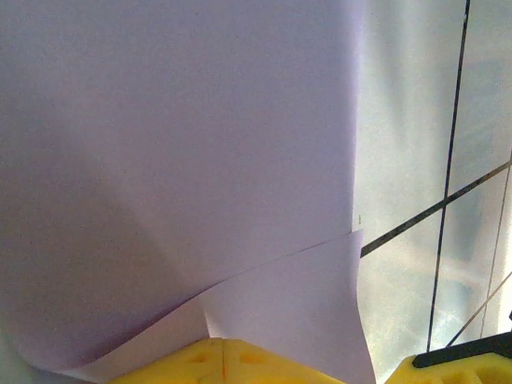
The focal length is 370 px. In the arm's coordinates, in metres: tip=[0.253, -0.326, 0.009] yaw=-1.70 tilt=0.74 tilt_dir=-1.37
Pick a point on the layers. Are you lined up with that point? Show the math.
Layers: pixel (196, 184)
Where the gripper would land, going straight down: (214, 355)
Offset right in the picture ≈ -0.006 m
Offset up in the picture ≈ 0.045 m
Picture right, in the arm's axes = (cos(yaw), sin(yaw)) = (cos(-1.70), sin(-1.70)) = (-0.129, -0.992)
Picture up, in the arm's axes = (-sin(yaw), cos(yaw)) = (0.992, -0.129)
Move = offset right * picture right + offset up * picture up = -0.006 * (-0.129, -0.992) + 0.045 * (0.992, -0.129) = (0.045, 0.000) m
New position = tip + move = (0.253, -0.326) + (0.045, 0.000) = (0.298, -0.326) m
Length of the move = sqrt(0.045^2 + 0.000^2) = 0.045 m
Lined up (within 0.02 m)? 0.045 >= 0.02, so no
